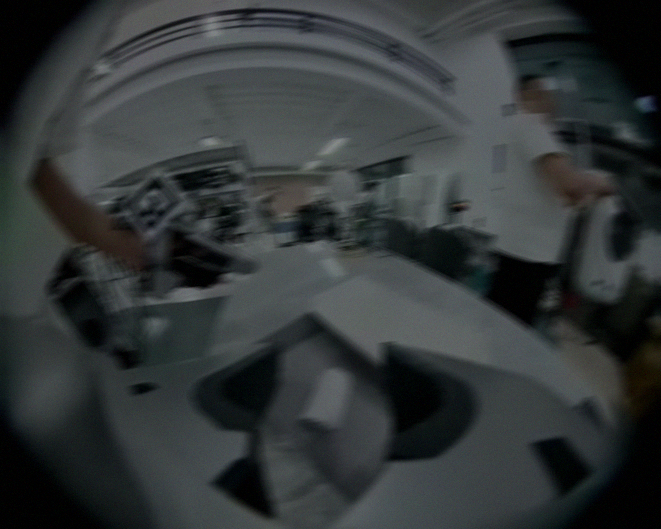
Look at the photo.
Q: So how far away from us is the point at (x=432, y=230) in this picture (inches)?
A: 42.3 inches
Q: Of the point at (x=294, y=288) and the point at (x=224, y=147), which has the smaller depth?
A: the point at (x=294, y=288)
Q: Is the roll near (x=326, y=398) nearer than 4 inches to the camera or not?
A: no
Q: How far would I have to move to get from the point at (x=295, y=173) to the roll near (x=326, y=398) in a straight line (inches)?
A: 222.4 inches
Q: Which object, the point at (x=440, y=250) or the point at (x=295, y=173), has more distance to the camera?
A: the point at (x=295, y=173)
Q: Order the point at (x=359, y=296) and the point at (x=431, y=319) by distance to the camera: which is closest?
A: the point at (x=431, y=319)
